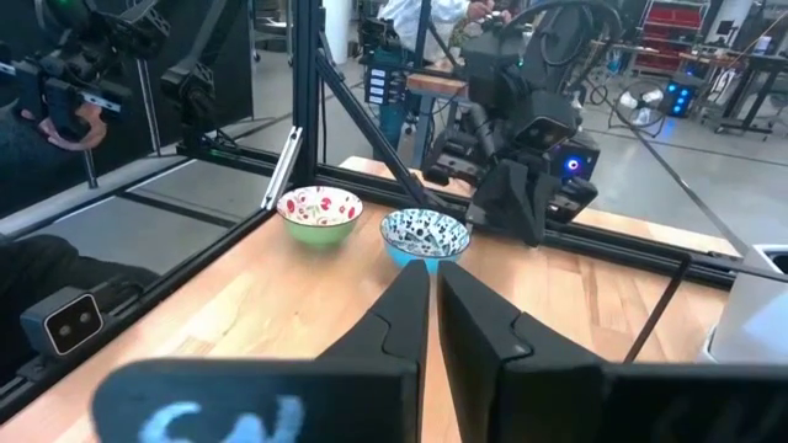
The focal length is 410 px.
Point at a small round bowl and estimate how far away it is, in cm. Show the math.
Location: (321, 209)
Edge pixels: (282, 217), (358, 217)
Apparent size = 358 - 282 = 76 px
Real size: about 12.0 cm
Depth = focal length * real size / apparent size = 410 * 12.0 / 76 = 64.7 cm
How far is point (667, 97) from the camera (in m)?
4.297
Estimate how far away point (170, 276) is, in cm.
51.8
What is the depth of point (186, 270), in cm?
53.4
